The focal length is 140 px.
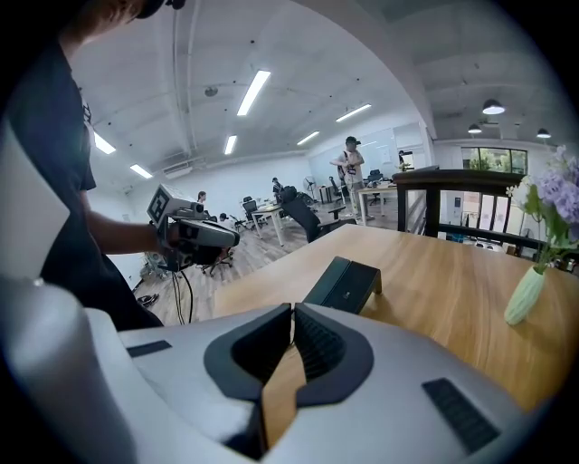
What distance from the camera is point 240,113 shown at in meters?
2.08

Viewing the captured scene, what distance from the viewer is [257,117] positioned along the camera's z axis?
3.18 metres

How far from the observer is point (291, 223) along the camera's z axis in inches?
163.83

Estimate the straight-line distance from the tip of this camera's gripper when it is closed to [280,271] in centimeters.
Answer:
43.4

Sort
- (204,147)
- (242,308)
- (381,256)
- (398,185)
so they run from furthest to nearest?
(204,147)
(398,185)
(381,256)
(242,308)

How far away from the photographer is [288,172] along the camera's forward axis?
5.38 meters

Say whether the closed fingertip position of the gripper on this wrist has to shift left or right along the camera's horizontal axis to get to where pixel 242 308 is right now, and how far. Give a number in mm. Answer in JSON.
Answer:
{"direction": "left", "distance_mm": 142}

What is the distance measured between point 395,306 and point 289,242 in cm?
259.4

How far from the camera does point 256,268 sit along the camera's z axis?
215.9 cm

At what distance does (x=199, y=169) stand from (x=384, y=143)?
251.93 inches

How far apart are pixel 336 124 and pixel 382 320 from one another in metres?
5.96

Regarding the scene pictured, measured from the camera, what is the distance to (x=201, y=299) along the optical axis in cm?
168.8

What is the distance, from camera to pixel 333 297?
264 millimetres

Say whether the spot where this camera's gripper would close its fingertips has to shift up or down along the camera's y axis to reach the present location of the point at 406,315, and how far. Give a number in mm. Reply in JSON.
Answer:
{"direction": "down", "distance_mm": 123}

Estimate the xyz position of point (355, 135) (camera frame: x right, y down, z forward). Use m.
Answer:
(2.259, -3.444, 3.888)

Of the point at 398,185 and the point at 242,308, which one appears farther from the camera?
the point at 398,185

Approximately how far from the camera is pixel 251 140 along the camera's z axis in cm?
435.3

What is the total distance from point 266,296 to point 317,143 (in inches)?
241.51

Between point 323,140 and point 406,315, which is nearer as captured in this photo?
point 406,315

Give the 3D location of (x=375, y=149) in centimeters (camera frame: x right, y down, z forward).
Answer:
(279.2, -277.8, 365.6)

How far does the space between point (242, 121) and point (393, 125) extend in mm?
4599

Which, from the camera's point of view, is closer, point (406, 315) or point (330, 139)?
point (406, 315)

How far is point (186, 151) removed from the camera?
3332 millimetres

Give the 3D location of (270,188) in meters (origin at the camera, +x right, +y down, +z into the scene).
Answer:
(-0.802, -1.795, 5.223)

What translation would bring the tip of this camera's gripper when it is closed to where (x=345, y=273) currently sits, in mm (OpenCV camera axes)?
(128, 35, 183)

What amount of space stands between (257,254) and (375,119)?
5.41m

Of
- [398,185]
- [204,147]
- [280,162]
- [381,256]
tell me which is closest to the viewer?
[381,256]
